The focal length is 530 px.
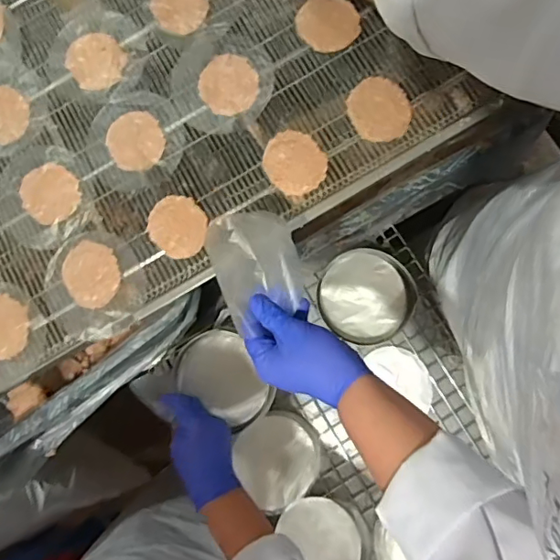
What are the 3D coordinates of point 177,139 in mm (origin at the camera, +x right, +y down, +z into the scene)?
(-123, -172, 610)

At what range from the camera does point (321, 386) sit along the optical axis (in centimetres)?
47.6

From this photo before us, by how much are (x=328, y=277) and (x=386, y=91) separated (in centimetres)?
32.8

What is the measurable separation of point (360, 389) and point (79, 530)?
131.6 centimetres

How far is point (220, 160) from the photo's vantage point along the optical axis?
0.608 metres

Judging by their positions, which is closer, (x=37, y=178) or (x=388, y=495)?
(x=388, y=495)

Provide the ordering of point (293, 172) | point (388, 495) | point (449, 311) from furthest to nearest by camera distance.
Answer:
point (449, 311) > point (293, 172) > point (388, 495)

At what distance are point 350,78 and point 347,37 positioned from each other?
4.8 centimetres

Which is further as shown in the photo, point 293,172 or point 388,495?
point 293,172

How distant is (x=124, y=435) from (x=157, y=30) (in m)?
0.920

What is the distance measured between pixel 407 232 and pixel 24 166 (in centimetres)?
101.9

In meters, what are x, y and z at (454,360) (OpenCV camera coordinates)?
(0.278, 0.119, 0.864)

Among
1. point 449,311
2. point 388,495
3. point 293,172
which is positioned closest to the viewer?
point 388,495

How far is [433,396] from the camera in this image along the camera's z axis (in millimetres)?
862

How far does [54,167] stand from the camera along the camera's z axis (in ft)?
2.052

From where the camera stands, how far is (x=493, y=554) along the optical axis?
36.4 cm

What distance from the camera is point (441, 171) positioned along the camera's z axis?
744 mm

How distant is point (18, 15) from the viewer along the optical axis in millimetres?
639

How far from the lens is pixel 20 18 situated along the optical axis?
2.099 ft

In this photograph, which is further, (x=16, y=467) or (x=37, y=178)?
(x=16, y=467)

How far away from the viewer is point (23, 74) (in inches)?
25.18

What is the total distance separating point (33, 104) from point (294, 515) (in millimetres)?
681

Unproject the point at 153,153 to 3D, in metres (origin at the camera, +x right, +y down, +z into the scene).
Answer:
(-0.151, -0.156, 0.613)
